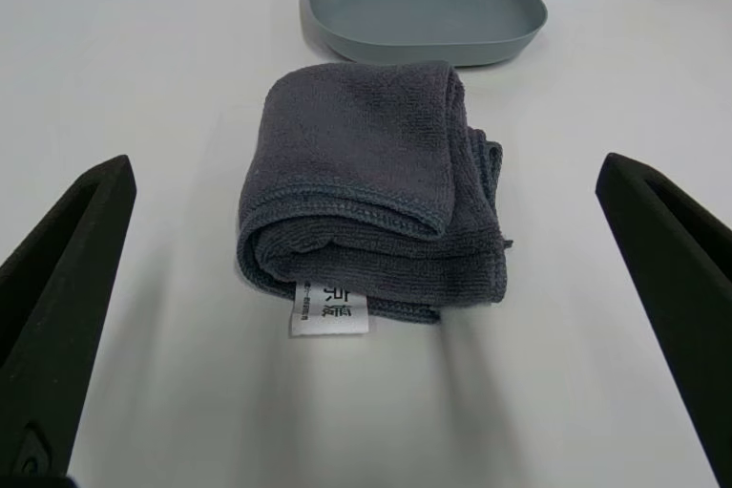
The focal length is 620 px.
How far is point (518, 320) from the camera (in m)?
0.21
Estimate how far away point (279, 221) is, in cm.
19.9
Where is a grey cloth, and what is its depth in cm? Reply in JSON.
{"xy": [367, 206], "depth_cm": 19.2}
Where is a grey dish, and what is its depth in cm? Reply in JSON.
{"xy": [414, 4], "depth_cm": 38.6}
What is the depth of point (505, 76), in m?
0.33
